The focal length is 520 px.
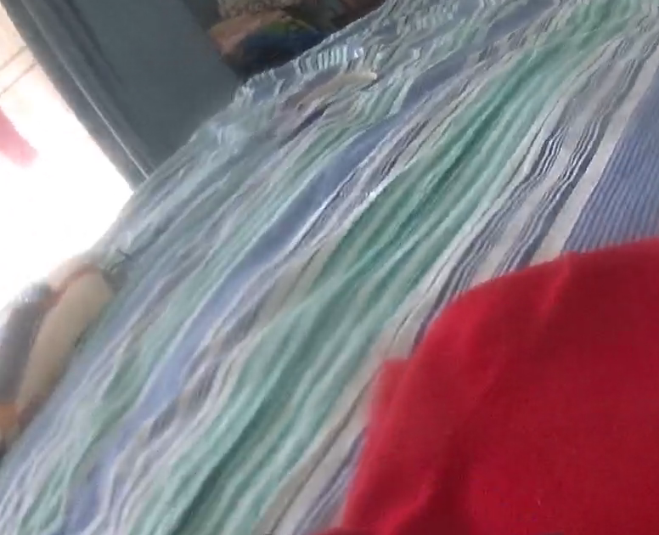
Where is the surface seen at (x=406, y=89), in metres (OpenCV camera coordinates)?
(0.088, -0.230, 0.637)

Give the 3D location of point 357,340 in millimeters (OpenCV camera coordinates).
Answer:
(16, 44, 308)

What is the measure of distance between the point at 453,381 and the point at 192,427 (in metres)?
0.216

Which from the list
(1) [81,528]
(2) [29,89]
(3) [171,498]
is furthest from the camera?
(2) [29,89]

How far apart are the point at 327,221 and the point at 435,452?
0.980ft

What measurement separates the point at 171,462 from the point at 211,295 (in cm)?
18.2

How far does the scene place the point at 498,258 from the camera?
29.5 centimetres

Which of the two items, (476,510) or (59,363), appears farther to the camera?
(59,363)

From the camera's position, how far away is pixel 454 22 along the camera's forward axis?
0.849 meters

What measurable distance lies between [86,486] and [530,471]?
370 mm

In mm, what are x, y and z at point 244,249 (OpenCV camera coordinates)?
(-84, -20, 516)

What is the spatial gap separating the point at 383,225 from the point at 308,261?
65 mm

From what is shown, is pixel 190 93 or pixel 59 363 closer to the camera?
pixel 59 363

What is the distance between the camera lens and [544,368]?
0.590 ft

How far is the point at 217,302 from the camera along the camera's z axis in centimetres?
46.0

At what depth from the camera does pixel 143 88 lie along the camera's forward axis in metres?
1.655

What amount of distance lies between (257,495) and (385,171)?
305 mm

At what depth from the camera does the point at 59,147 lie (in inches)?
72.88

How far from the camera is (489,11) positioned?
80.6 centimetres

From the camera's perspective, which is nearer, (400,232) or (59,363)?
(400,232)

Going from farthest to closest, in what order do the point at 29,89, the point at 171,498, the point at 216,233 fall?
the point at 29,89 → the point at 216,233 → the point at 171,498

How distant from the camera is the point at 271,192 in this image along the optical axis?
1.942 feet

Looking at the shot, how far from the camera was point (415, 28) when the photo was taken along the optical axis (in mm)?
942
